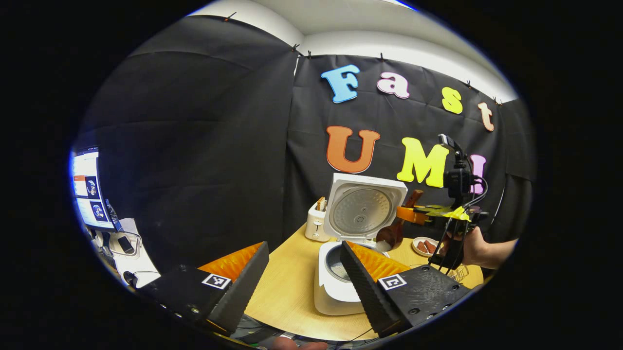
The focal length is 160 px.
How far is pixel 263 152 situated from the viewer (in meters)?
0.81

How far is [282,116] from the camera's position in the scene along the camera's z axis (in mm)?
853

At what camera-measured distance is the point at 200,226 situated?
1.857 ft

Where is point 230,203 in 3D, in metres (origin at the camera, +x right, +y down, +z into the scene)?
(-0.404, 0.152, 0.696)

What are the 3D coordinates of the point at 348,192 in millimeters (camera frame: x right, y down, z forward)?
(97, 46, 393)

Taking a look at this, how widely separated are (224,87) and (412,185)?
3.798 feet

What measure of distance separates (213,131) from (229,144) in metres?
0.11

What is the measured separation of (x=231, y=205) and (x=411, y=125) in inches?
44.37

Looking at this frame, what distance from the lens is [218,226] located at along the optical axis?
648 mm

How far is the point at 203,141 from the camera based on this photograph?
533 millimetres

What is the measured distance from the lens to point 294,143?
936 millimetres

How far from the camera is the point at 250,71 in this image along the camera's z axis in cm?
59.0

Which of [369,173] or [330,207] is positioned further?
[369,173]

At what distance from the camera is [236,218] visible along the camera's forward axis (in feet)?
2.40

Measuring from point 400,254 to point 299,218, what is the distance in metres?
0.68

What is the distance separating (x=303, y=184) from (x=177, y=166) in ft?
2.39

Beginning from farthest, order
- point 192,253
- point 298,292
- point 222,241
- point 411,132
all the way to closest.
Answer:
1. point 411,132
2. point 222,241
3. point 192,253
4. point 298,292

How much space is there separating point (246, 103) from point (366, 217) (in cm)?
77.3

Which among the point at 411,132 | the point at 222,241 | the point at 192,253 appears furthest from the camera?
the point at 411,132

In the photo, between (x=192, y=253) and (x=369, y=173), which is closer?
(x=192, y=253)

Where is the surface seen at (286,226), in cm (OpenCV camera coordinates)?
(-17.1, 39.1, 103.1)

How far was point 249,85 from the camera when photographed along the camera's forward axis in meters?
0.62
